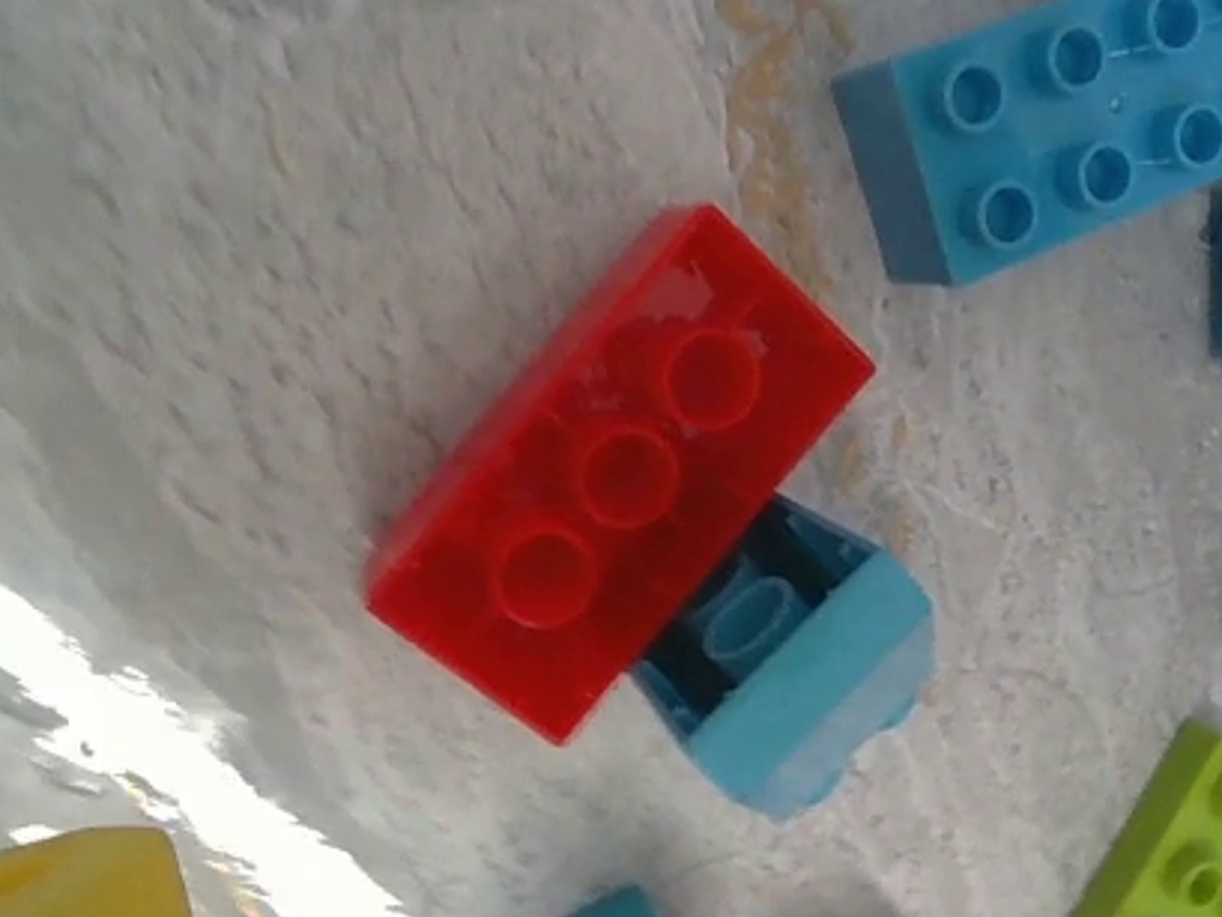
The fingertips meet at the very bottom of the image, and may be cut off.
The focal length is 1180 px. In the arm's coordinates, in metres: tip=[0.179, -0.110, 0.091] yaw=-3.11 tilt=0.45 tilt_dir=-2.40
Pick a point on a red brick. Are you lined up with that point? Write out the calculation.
Red brick: at (622, 467)
Spot straight below the gripper: (551, 666)
Error right in the image ≈ 0.010 m
Error up in the image ≈ 0.025 m
Image right, in the arm's axes = (cos(yaw), sin(yaw)) = (cos(-3.11), sin(-3.11)) = (-1.000, -0.032)
Image up, in the arm's axes = (-sin(yaw), cos(yaw)) = (0.032, -1.000)
Move = error right * image right + error up * image up = 0.010 * (-1.000, -0.032) + 0.025 * (0.032, -1.000) = (-0.009, -0.025) m
Goal = tip + move = (0.179, -0.110) + (-0.009, -0.025) = (0.170, -0.135) m
Length of the move = sqrt((-0.009)^2 + (-0.025)^2) = 0.027 m
Lined up (within 0.02 m)? 0.027 >= 0.02, so no
